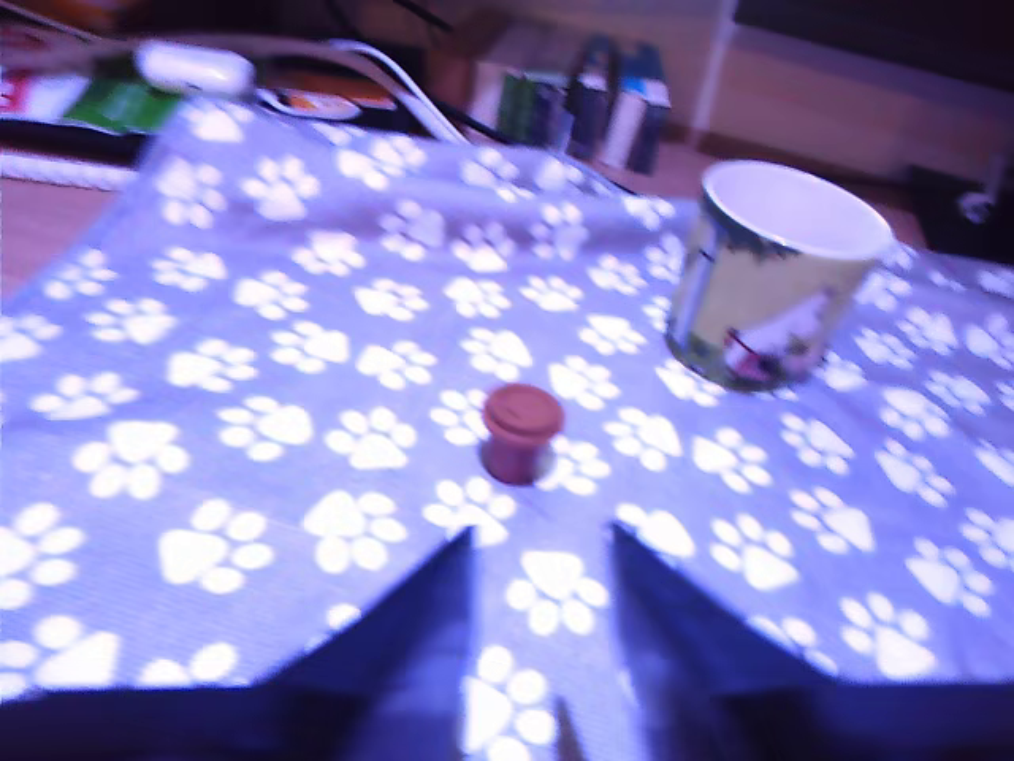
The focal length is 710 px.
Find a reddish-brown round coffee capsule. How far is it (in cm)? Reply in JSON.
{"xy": [523, 416], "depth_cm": 25.5}
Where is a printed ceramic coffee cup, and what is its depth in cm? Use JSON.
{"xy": [783, 246], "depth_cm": 28.8}
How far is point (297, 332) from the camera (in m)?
0.316
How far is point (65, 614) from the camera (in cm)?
20.3
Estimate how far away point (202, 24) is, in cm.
49.9
